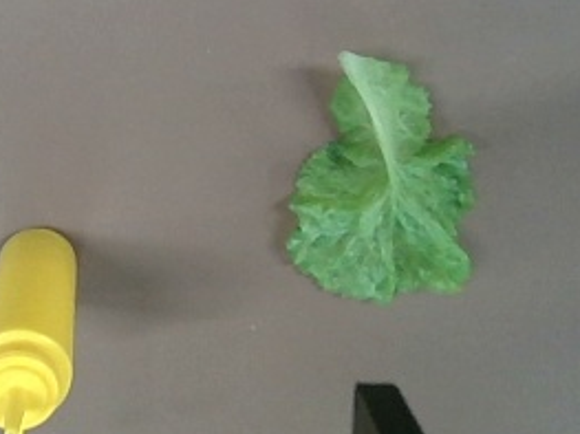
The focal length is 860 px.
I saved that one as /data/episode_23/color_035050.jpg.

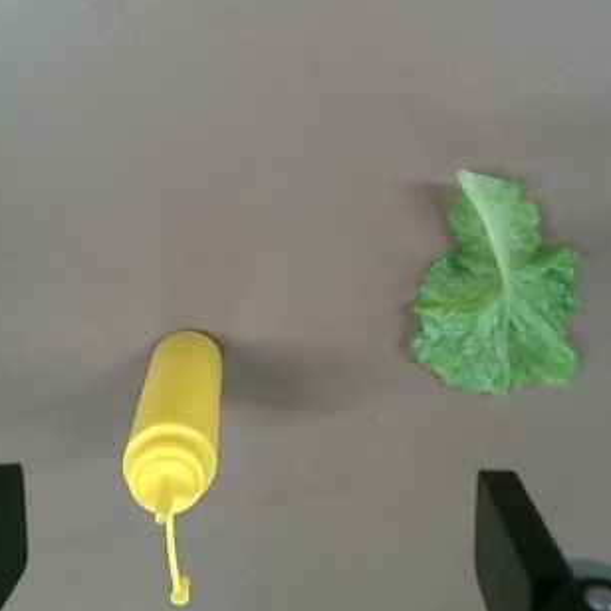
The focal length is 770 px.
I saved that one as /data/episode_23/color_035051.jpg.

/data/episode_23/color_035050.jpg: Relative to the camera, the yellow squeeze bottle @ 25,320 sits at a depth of 15.9 inches.
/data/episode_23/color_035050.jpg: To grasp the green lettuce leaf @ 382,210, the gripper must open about 4.2 inches.
